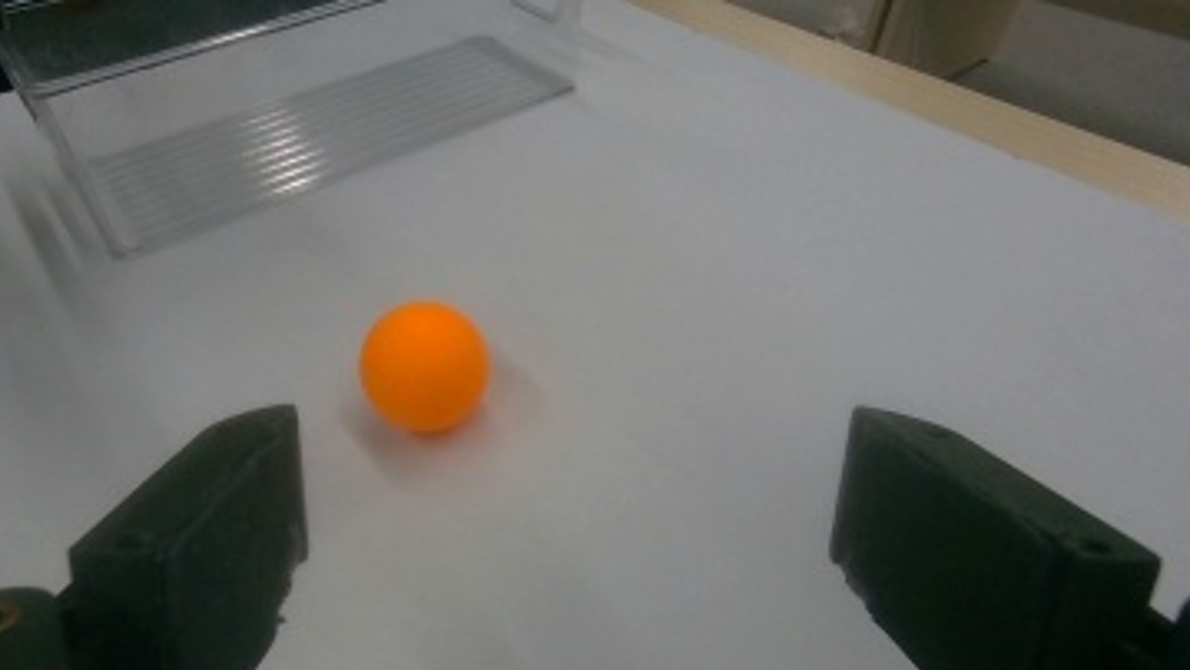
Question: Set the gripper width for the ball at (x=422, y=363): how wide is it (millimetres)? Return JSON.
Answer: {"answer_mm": 39}

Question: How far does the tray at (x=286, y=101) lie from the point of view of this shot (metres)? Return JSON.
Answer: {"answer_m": 0.313}

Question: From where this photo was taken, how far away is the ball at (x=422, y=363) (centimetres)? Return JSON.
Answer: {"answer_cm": 21.1}

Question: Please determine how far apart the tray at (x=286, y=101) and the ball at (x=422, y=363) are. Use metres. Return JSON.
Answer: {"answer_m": 0.172}

